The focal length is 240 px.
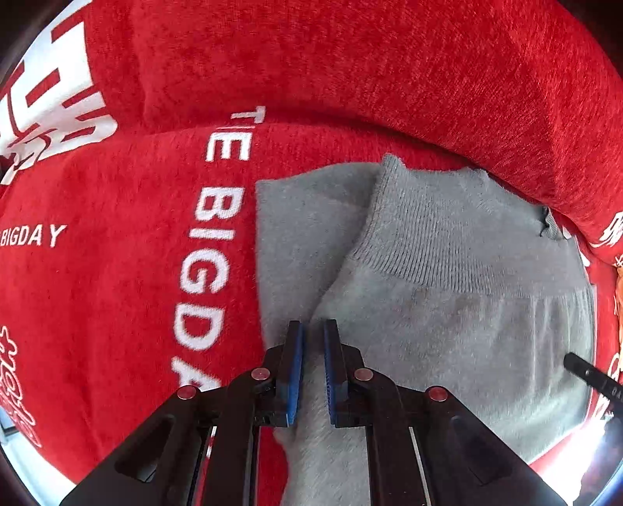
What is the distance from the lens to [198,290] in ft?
0.464

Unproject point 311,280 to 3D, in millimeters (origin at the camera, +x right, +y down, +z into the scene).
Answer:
(-1, 9, 130)

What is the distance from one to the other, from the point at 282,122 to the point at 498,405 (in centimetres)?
27.9

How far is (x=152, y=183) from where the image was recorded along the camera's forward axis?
0.162 m

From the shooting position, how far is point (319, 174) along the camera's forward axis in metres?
0.159

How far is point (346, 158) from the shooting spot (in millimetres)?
175

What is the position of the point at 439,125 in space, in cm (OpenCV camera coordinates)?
(10.0, -11.0, 14.9)

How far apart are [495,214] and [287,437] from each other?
0.790 feet

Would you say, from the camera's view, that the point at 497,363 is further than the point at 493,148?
No

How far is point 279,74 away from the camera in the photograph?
12.8 cm

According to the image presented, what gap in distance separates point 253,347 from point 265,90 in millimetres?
180

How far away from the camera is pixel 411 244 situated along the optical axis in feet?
0.446

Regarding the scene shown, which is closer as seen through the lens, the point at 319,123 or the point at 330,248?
the point at 330,248

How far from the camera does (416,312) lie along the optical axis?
12.5 cm

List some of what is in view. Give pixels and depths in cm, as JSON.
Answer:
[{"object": "small grey knit garment", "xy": [447, 295], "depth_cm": 12.9}, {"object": "red plush blanket", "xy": [116, 272], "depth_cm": 14.7}]

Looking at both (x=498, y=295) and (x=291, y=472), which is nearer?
(x=291, y=472)

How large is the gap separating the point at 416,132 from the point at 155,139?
22.7 centimetres

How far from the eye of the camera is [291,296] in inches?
5.03
